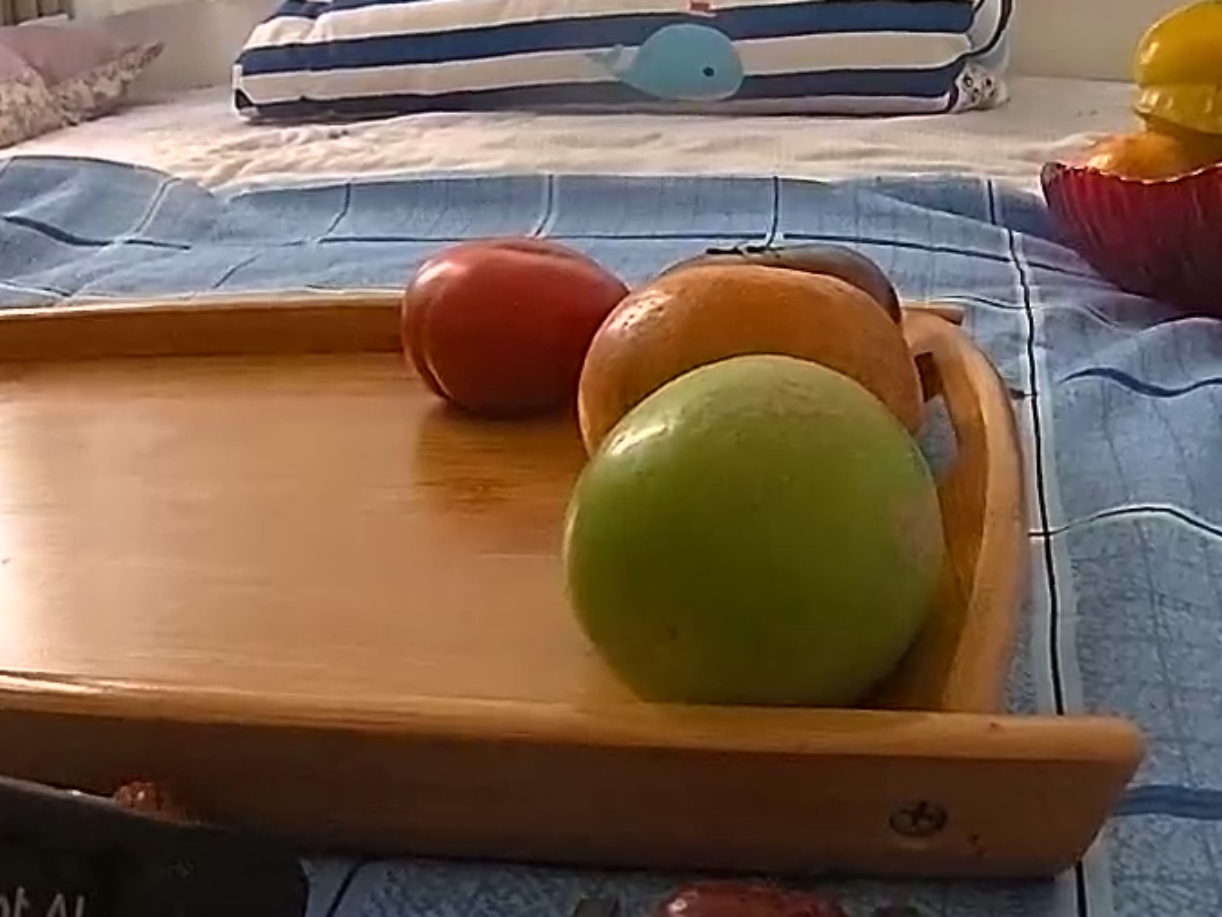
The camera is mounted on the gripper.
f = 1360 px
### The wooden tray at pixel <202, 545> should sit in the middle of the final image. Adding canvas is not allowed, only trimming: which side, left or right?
right

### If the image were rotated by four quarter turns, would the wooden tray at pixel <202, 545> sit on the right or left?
left

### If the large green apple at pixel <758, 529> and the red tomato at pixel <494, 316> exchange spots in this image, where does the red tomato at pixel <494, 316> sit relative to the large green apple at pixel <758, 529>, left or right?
right

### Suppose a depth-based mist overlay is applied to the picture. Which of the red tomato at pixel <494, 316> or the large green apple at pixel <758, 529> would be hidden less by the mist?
the large green apple

